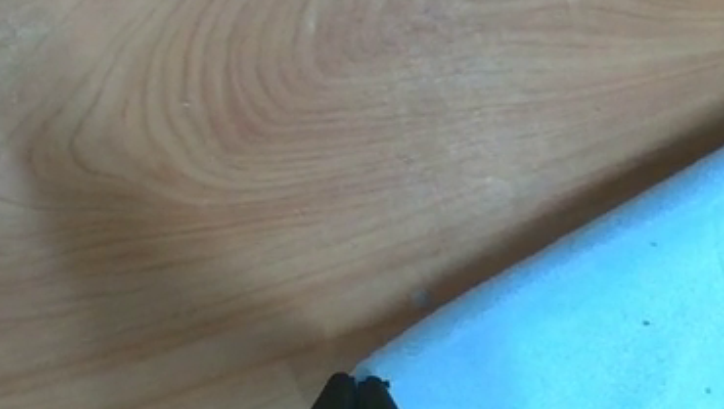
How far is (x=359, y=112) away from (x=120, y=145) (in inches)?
1.55

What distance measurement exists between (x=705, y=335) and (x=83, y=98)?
12.8cm

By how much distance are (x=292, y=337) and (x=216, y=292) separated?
0.055 ft

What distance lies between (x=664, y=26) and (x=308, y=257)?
0.248 feet

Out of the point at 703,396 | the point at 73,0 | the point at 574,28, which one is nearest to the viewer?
the point at 73,0

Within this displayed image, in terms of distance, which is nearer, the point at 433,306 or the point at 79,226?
the point at 79,226

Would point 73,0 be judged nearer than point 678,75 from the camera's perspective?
Yes

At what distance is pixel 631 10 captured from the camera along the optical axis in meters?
0.151

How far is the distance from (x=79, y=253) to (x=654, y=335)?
11.1cm

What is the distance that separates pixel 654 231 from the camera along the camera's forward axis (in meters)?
0.161

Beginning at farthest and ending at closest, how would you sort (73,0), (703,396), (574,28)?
(703,396), (574,28), (73,0)

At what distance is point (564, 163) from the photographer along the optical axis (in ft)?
0.514

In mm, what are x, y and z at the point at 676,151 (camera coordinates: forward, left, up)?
(162, -59, 10)

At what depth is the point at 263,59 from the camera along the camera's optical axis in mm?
138

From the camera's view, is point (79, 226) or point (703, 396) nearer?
point (79, 226)

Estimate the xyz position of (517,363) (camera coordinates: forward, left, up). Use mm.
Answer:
(163, -30, -31)

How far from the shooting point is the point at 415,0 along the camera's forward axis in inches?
5.57

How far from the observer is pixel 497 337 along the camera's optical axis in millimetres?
160

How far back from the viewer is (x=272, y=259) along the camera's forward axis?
0.484 ft

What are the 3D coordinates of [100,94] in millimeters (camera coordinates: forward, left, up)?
(133, 41, 17)

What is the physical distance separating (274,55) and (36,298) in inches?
2.21

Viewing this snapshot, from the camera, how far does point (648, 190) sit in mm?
162

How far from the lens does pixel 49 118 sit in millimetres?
132
